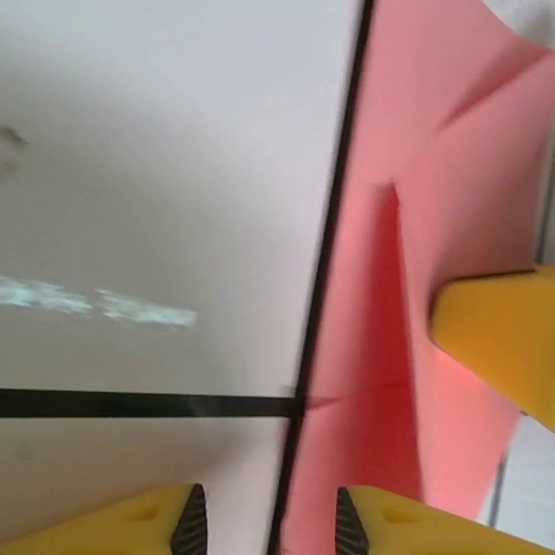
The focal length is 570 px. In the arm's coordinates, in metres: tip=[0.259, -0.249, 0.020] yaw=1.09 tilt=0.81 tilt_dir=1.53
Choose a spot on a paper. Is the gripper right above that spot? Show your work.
Paper: at (458, 95)
Spot straight below the gripper: (229, 488)
Offset right in the image ≈ 0.071 m
Offset up in the image ≈ 0.079 m
Image right, in the arm's axes = (cos(yaw), sin(yaw)) = (cos(1.09), sin(1.09)) = (0.462, 0.887)
Image up, in the arm's axes = (-sin(yaw), cos(yaw)) = (-0.887, 0.462)
Move = offset right × image right + offset up × image up = 0.071 × (0.462, 0.887) + 0.079 × (-0.887, 0.462) = (-0.037, 0.099) m
Target = tip + move = (0.259, -0.249) + (-0.037, 0.099) = (0.222, -0.150) m
Length of the move = √((-0.037)² + 0.099²) = 0.106 m
Lined up (within 0.02 m)? 0.106 ≥ 0.02, so no
